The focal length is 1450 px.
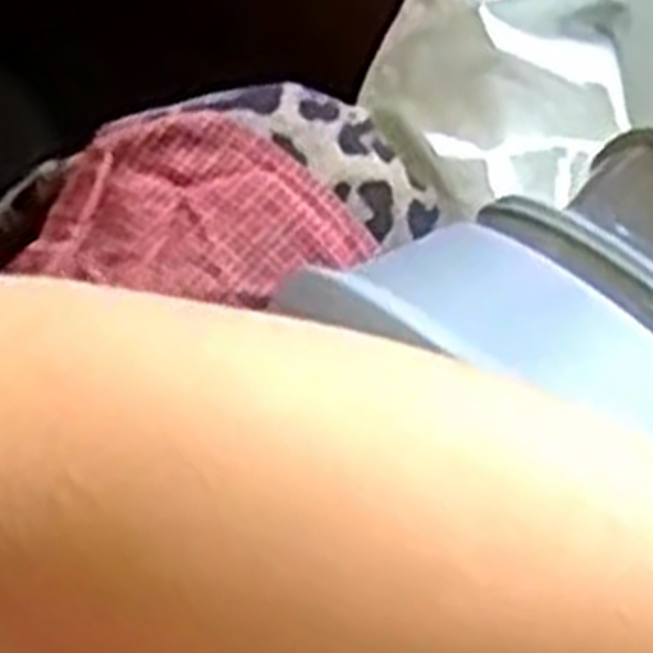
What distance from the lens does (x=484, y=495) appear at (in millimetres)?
212

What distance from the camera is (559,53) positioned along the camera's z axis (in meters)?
0.50

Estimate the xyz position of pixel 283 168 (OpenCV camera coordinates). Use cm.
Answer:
(-1.2, -4.6, 42.4)

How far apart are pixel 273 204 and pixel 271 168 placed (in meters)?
0.01

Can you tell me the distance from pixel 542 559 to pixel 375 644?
28 mm

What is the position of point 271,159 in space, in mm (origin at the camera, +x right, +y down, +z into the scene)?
(-15, -48, 424)

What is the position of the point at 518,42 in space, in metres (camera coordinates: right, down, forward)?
(0.065, -0.096, 0.489)

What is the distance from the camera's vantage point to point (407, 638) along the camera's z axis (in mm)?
208

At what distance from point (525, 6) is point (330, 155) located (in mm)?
100

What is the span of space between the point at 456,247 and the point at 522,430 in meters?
0.13

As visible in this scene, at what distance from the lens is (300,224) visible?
42.1 centimetres

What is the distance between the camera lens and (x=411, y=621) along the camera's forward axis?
0.679 ft

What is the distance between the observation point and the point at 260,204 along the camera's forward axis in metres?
0.42

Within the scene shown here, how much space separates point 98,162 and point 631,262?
0.528ft

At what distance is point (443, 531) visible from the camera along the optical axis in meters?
0.21

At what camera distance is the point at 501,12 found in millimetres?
484

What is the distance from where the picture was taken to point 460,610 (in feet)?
0.68
